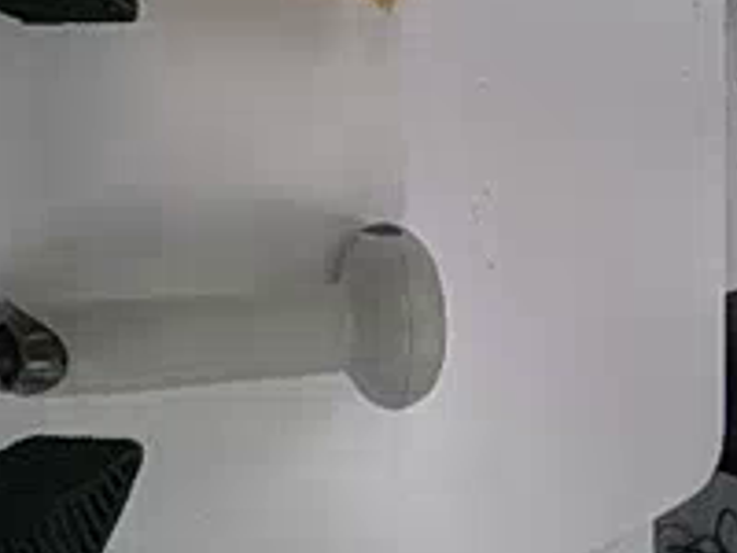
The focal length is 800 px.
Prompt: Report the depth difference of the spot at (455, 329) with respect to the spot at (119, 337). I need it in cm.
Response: 14.0 cm

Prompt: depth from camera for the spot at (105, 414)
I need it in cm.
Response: 29.9 cm

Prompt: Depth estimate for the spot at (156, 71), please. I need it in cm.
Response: 29.3 cm

